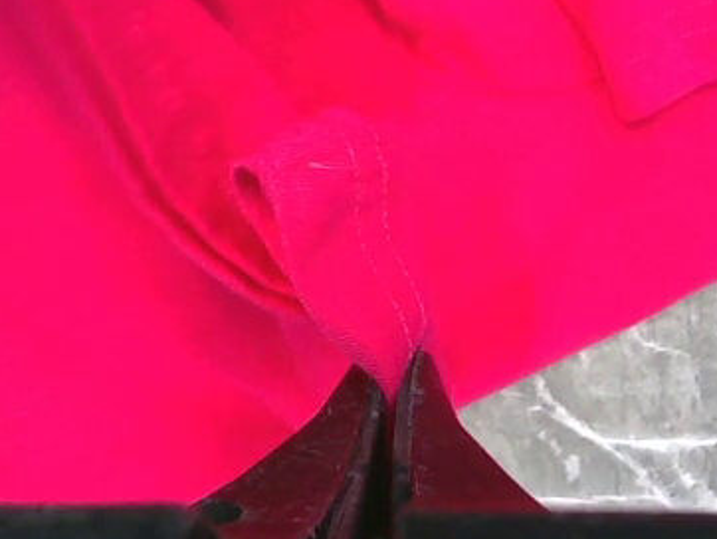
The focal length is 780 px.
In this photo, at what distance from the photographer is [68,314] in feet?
0.742

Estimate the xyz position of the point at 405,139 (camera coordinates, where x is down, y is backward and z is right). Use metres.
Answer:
(-0.036, -0.218, 0.013)

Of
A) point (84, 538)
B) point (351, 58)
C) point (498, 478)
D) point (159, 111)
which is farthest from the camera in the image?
point (351, 58)

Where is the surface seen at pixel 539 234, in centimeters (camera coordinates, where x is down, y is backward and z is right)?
(-1.0, -22.5, 5.3)

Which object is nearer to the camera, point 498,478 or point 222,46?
point 498,478

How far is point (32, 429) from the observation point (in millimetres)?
231

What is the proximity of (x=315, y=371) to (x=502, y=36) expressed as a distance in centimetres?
10.6

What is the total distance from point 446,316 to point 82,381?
0.106m

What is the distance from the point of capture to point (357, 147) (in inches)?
6.06

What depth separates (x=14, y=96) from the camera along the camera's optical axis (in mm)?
211

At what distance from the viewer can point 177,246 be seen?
21.6cm

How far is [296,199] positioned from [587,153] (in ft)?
0.347

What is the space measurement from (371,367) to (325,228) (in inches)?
1.36

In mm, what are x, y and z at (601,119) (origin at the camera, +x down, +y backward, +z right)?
(-43, -218, 69)

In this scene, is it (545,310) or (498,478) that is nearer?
(498,478)

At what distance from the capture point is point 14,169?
218 millimetres

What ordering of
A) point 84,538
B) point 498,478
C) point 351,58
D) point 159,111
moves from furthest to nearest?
point 351,58 → point 159,111 → point 498,478 → point 84,538

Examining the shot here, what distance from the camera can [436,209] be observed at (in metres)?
0.221

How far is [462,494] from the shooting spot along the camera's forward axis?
0.080 metres

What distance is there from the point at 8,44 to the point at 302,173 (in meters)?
0.104

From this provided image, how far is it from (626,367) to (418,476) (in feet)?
0.571

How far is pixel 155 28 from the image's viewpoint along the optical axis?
0.629 feet
